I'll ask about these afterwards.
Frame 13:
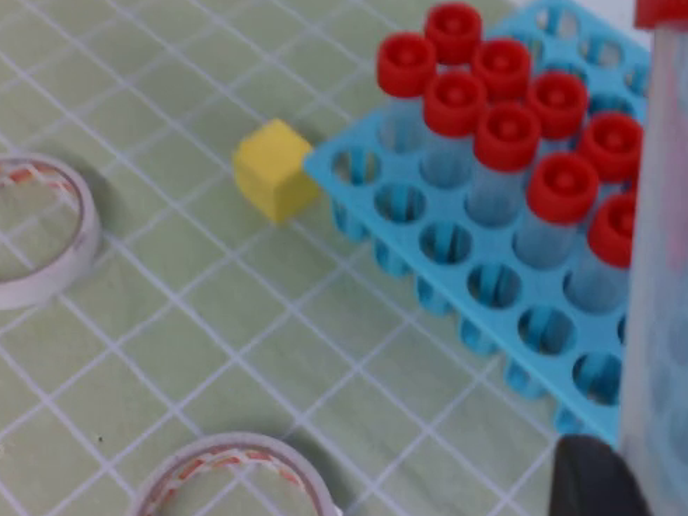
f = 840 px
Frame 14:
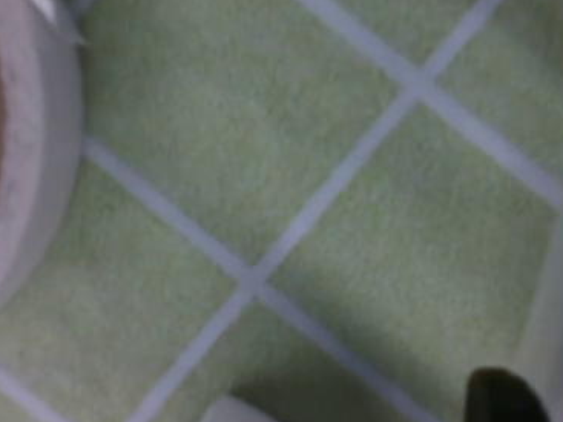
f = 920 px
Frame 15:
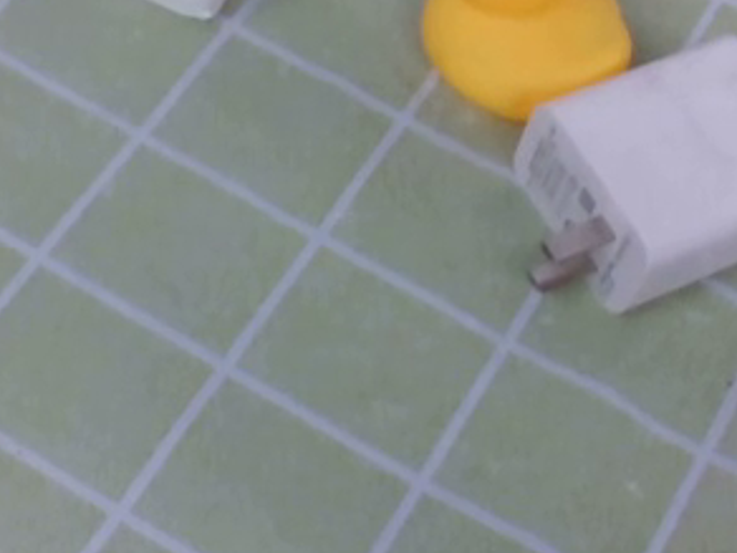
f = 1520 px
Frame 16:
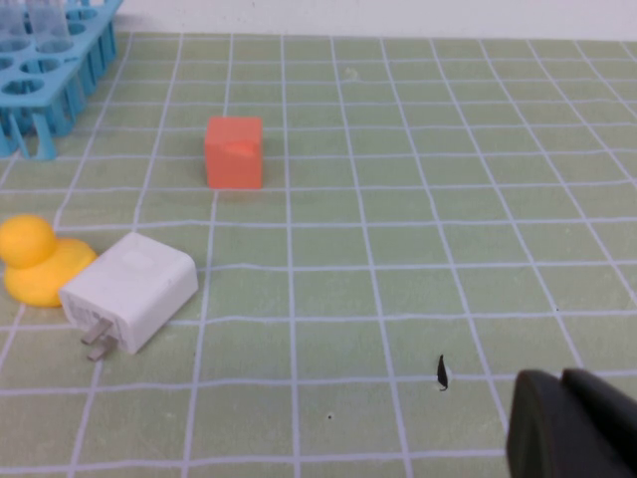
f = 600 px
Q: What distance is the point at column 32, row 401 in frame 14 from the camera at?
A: 7.0 in.
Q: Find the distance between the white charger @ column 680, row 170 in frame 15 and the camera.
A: 13.7 in.
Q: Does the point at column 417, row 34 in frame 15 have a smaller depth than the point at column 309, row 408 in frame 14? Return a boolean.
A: False
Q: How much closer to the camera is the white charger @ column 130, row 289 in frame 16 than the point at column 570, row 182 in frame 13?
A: 2.2 in.
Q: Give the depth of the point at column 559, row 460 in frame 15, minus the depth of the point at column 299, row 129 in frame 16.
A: -6.3 in.
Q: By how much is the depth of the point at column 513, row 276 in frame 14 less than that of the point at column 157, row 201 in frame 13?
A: 11.4 in.
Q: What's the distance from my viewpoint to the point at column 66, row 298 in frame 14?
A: 6.8 in.
